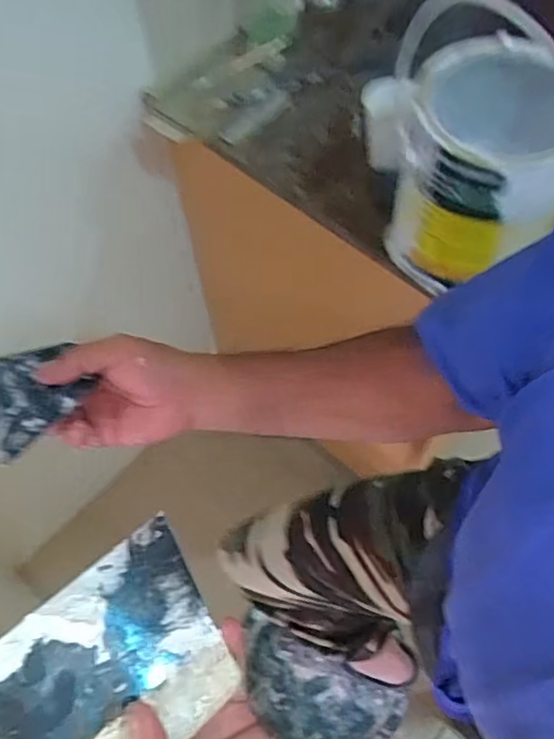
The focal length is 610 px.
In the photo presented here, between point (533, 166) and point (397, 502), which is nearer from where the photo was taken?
point (533, 166)

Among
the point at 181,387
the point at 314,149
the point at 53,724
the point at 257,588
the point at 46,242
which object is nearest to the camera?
the point at 53,724

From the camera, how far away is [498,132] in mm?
626

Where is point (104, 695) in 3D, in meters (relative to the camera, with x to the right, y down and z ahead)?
(-0.089, 0.169, 0.313)

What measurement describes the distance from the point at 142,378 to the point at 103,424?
4.8cm

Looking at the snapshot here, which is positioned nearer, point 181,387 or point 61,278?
point 181,387

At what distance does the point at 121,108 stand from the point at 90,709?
0.922 m

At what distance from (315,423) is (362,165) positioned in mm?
471

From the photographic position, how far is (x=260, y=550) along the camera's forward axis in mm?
701

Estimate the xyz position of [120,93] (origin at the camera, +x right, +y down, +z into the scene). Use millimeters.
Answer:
(-250, -441, 978)

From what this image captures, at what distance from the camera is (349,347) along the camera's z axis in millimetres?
473

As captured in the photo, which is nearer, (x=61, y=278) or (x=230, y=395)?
(x=230, y=395)

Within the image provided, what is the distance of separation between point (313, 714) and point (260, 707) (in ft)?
0.283

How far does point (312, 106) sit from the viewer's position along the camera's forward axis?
87.7cm

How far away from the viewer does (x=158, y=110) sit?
0.828 metres

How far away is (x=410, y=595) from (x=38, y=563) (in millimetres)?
909

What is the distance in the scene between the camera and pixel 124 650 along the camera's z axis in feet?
1.061

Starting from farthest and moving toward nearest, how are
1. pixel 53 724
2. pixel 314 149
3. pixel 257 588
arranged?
pixel 314 149, pixel 257 588, pixel 53 724

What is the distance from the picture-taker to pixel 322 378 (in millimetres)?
449

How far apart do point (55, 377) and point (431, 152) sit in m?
0.376

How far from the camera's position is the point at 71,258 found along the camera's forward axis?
96.5 centimetres

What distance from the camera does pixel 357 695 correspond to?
1.003 meters

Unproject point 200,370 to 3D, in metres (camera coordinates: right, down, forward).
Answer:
(-0.054, 0.001, 0.431)
